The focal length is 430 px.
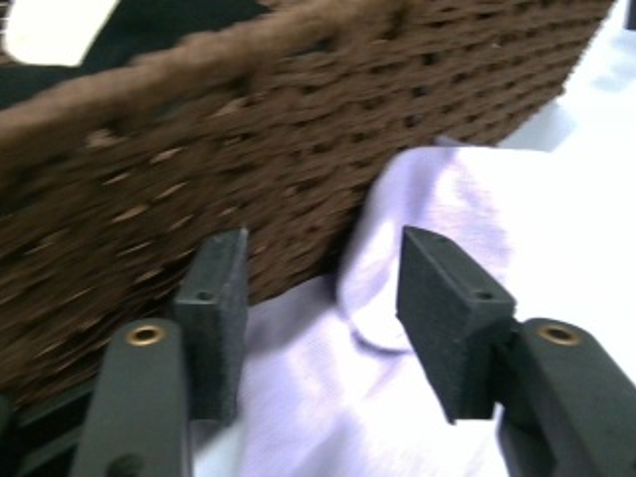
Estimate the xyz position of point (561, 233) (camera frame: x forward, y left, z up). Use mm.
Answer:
(222, -119, 2)

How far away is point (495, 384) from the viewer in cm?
7.6

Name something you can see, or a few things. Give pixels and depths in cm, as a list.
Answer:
- lavender cloth (462,199): 18.1 cm
- basket wall (56,199): 7.0 cm

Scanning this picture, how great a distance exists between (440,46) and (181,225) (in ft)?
0.31

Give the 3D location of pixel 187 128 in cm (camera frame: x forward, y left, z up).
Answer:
(8.1, 2.5, 2.1)

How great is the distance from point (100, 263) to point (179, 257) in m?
0.02

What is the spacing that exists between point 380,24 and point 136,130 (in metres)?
0.06

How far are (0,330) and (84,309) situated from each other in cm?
1.7

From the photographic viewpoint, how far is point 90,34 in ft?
0.80

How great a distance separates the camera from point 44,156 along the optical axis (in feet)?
0.21

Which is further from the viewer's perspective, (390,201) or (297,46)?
(390,201)

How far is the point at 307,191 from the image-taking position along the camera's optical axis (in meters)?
0.13

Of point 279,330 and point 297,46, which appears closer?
point 297,46

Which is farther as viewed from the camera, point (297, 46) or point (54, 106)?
point (297, 46)

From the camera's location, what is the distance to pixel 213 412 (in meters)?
0.07

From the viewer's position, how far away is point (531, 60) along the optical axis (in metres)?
0.21

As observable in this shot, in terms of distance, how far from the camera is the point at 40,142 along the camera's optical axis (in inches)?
2.41

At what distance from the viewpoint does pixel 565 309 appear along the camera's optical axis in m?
0.20
